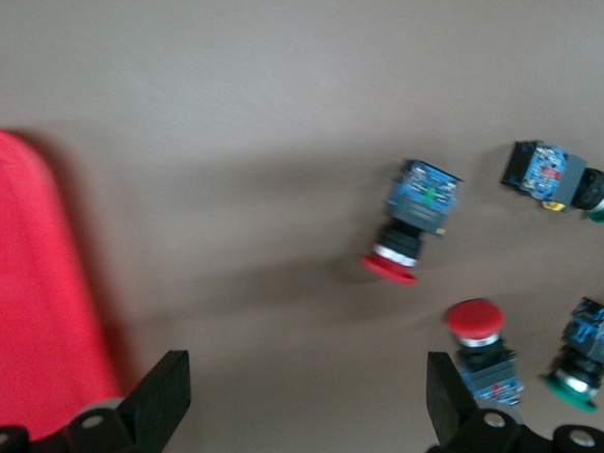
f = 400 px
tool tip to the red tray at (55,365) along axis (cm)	10.5
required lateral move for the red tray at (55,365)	left
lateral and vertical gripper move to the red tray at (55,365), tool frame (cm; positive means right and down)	[-18.2, 5.5]
